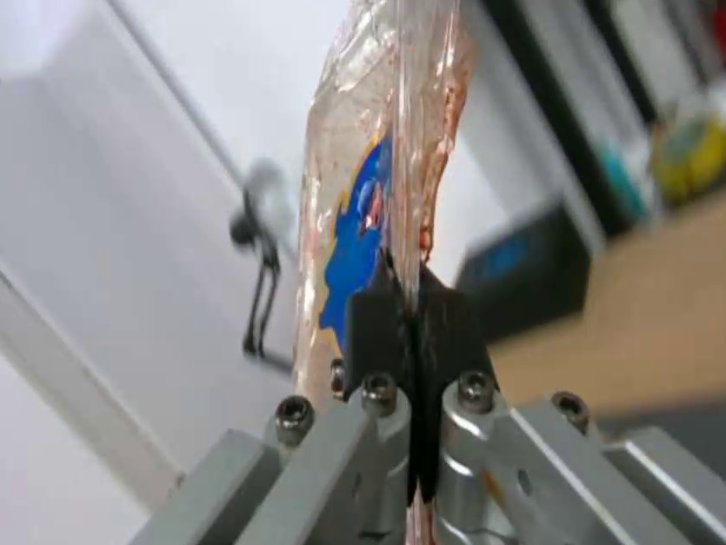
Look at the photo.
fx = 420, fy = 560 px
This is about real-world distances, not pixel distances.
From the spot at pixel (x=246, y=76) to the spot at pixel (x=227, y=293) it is 48 cm.
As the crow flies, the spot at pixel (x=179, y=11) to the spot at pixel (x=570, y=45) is 91 cm.
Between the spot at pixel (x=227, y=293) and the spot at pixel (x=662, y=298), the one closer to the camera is the spot at pixel (x=662, y=298).
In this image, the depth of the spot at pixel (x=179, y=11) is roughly 85 cm.
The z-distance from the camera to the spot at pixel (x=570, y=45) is 106 cm.
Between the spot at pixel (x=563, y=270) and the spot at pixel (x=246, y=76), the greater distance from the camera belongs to the spot at pixel (x=246, y=76).
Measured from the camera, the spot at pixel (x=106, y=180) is 116 cm away.
